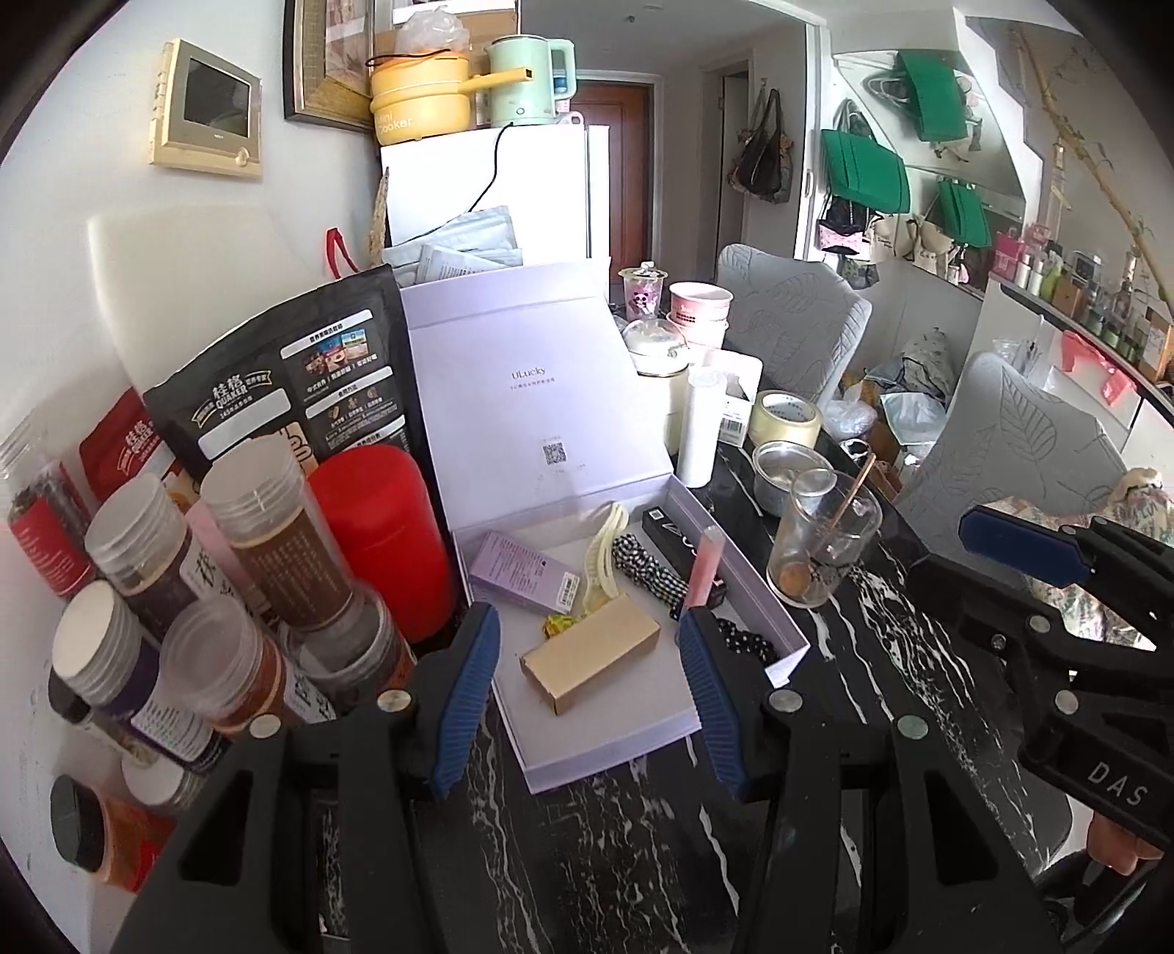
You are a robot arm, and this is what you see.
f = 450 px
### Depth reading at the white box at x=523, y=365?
439 mm.

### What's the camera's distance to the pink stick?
272 mm.

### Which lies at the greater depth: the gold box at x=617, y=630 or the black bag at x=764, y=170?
The black bag.

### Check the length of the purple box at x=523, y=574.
91 mm.

